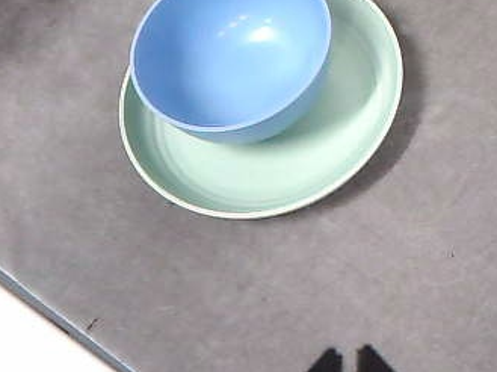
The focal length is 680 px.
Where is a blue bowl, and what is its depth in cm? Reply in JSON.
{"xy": [228, 58], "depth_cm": 49.4}
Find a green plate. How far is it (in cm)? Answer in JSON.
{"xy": [281, 174], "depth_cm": 46.1}
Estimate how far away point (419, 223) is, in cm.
43.4
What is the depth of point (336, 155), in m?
0.457
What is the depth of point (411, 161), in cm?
45.2
